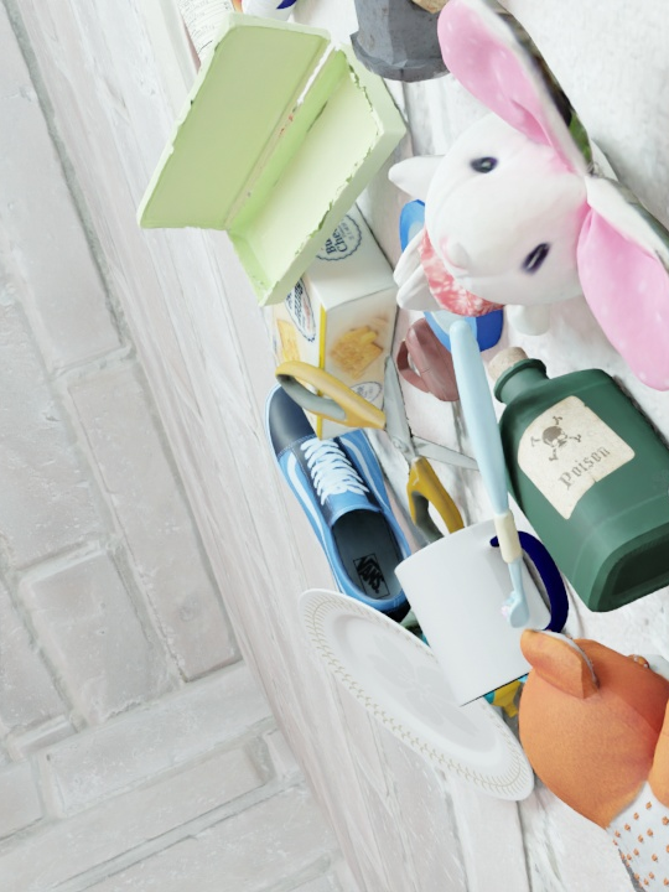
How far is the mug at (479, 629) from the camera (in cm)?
72.3
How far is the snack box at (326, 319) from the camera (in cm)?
85.7
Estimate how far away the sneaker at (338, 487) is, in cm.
95.3
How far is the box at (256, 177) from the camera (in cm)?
70.8
